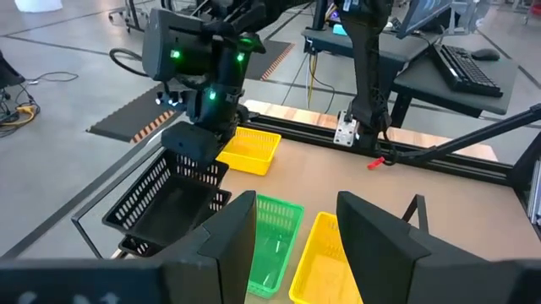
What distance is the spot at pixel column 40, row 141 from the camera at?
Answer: 211.2 centimeters
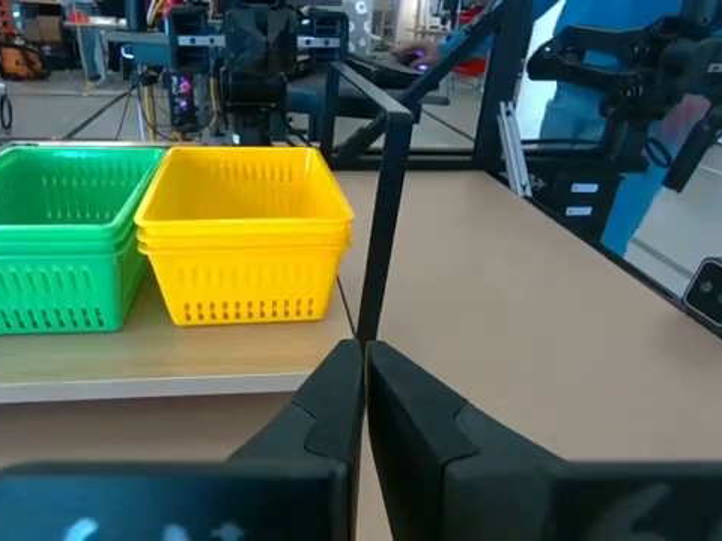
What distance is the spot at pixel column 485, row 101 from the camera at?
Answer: 73.8 centimeters
